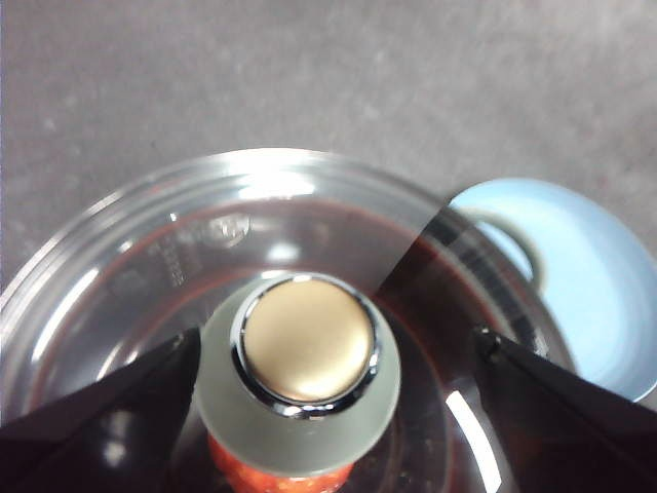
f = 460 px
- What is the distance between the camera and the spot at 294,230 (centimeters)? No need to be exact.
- The camera is 27 centimeters from the spot at 294,230.
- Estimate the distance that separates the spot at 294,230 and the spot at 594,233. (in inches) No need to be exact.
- Best guess: 12 inches.
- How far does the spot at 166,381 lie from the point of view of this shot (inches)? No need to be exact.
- Roughly 4 inches from the viewpoint.
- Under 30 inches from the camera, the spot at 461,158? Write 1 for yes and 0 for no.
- 1
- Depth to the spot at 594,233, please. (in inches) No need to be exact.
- About 17 inches from the camera.
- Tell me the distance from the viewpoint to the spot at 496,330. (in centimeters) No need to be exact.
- That's 23 centimeters.
